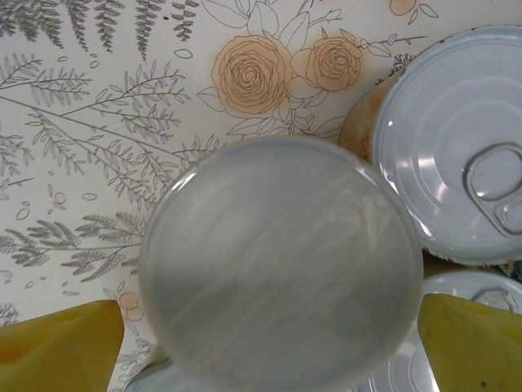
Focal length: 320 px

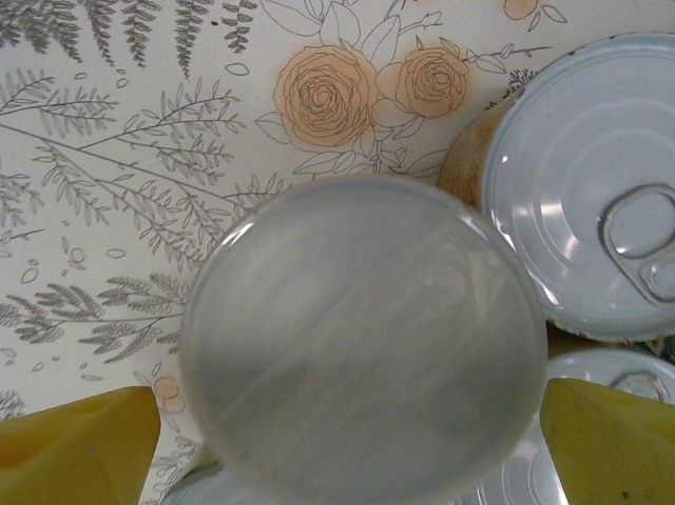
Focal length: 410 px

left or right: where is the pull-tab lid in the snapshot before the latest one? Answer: right
